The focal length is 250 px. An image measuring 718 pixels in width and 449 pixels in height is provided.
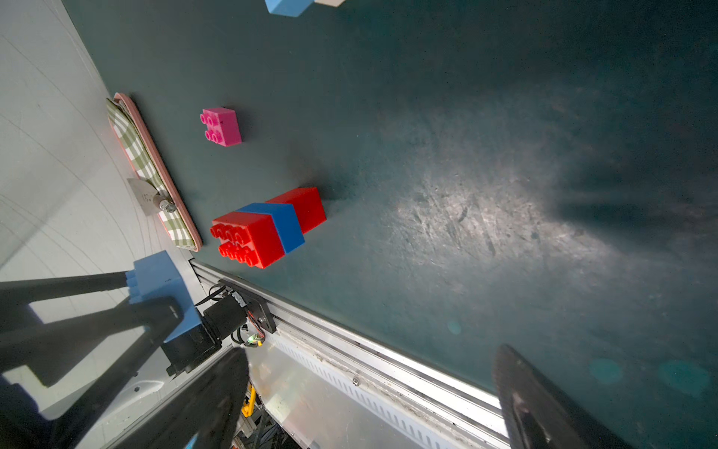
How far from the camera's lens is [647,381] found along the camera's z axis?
128 mm

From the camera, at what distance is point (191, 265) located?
2.307 ft

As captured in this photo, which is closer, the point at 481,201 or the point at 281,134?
the point at 481,201

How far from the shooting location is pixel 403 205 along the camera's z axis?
0.18 meters

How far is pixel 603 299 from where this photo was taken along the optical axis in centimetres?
12.6

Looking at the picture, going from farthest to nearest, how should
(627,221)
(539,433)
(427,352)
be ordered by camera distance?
(427,352) → (627,221) → (539,433)

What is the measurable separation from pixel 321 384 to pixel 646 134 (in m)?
0.46

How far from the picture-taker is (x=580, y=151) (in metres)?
0.11

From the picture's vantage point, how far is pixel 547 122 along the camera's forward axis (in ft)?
0.37

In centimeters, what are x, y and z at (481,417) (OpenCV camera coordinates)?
(9.9, 15.2, 20.9)

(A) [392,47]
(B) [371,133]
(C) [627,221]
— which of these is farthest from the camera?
(B) [371,133]

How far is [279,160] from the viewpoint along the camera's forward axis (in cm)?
25.4

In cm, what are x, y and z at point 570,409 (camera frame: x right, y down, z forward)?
(5.6, 4.7, 6.7)

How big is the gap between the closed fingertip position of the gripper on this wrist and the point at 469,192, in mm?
105

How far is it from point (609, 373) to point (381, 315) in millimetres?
158

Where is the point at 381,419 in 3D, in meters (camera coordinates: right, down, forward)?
(0.025, 0.238, 0.323)

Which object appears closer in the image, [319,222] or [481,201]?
[481,201]

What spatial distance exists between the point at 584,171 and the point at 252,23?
0.817 feet

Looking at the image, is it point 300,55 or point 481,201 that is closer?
point 481,201

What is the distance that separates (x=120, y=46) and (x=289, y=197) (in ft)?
1.49

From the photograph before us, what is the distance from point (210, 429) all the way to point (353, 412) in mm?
355

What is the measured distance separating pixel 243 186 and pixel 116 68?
15.65 inches

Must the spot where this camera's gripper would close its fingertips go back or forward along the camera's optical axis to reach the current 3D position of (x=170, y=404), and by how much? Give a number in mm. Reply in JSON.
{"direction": "back", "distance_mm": 26}

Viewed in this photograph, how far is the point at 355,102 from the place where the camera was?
0.565 feet

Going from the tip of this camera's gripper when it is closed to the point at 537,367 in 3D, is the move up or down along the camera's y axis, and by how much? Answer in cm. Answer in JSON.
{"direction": "down", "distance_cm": 3.7}

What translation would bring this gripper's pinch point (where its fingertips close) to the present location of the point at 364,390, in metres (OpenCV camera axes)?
(0.002, 0.153, 0.228)

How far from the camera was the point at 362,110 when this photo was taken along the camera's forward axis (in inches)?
6.75
